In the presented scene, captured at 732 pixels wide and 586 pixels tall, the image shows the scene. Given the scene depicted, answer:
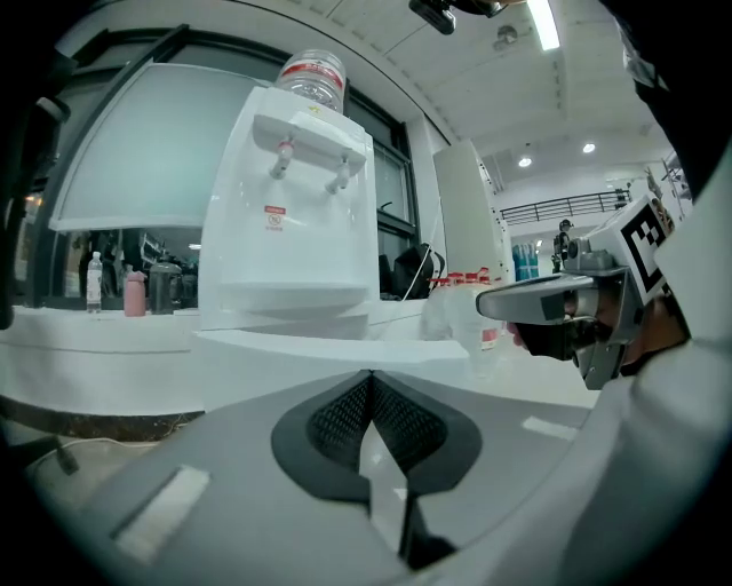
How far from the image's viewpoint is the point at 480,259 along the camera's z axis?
117.4 cm

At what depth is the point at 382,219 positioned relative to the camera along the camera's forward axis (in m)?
1.294

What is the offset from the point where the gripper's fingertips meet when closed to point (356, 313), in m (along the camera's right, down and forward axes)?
(-0.030, -0.016, 0.191)

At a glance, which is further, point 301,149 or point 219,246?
point 301,149

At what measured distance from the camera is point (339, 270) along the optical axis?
1.025ft

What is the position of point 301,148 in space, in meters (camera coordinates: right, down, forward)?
(-0.127, -0.270, 0.258)

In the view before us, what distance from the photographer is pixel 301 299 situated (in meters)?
0.222

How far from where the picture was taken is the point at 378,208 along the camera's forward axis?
4.127 ft

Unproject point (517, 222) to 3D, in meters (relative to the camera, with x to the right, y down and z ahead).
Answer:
(5.297, -2.477, 4.824)

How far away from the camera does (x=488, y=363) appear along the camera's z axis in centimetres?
70.3

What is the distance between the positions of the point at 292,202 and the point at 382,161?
1.612 m

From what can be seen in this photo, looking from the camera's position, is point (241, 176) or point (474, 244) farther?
point (474, 244)

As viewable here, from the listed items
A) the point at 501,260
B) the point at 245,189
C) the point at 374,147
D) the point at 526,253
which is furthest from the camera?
the point at 526,253

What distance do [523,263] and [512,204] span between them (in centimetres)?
465.2

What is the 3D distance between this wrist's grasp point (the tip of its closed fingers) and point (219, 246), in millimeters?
237

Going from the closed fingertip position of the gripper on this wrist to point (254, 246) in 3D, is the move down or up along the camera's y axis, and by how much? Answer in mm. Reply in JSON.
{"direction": "up", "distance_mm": 119}

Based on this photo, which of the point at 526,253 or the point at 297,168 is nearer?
the point at 297,168

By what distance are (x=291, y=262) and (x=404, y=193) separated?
5.579 feet

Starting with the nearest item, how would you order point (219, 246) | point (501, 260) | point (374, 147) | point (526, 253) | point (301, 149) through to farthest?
1. point (219, 246)
2. point (301, 149)
3. point (501, 260)
4. point (374, 147)
5. point (526, 253)

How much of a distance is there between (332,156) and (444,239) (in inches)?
52.16

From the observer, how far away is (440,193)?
4.573 ft

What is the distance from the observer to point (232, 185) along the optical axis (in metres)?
0.181

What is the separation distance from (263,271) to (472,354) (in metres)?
0.865

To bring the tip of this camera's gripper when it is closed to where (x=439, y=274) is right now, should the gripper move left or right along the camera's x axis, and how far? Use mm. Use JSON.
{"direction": "right", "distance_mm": 503}

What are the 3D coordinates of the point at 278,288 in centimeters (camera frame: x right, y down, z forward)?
(-11.2, -0.4, 20.0)

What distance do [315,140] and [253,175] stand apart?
137 millimetres

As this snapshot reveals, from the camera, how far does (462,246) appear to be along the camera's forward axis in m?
1.282
